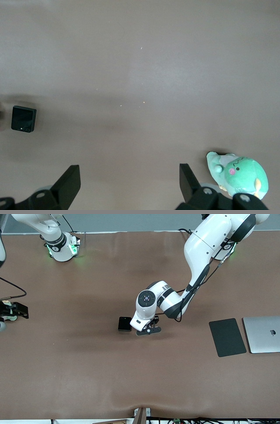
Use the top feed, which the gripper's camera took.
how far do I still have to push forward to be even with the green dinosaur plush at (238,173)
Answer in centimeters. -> About 26.6 centimeters
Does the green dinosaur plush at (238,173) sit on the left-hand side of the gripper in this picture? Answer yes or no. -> No
